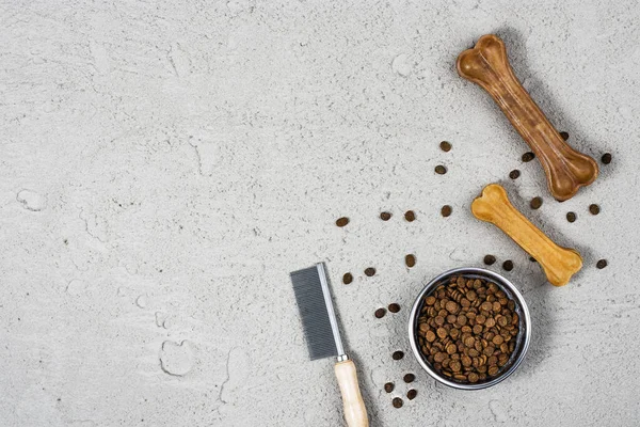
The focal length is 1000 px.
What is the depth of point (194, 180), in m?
1.154
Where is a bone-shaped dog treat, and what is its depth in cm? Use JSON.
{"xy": [526, 117], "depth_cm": 113.1}
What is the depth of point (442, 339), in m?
1.119
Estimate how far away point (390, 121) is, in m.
1.154
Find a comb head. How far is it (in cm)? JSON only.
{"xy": [317, 312], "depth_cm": 113.8}
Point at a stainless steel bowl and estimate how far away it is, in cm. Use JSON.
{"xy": [520, 336], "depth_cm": 112.2}
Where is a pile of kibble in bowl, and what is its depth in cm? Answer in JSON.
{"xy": [467, 329], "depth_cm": 111.7}
